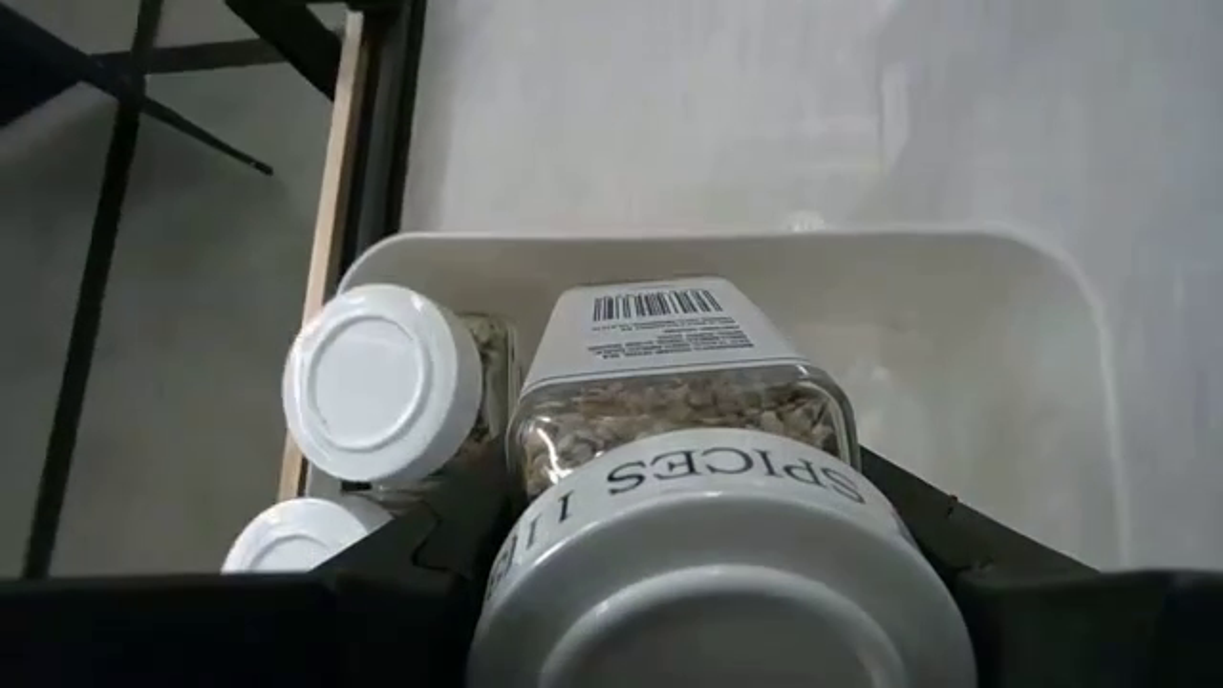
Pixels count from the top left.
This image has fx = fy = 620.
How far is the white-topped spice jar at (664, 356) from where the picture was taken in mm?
approx. 84 millimeters
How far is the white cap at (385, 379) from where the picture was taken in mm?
approx. 118 millimeters
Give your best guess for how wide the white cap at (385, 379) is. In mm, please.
approx. 40 millimeters
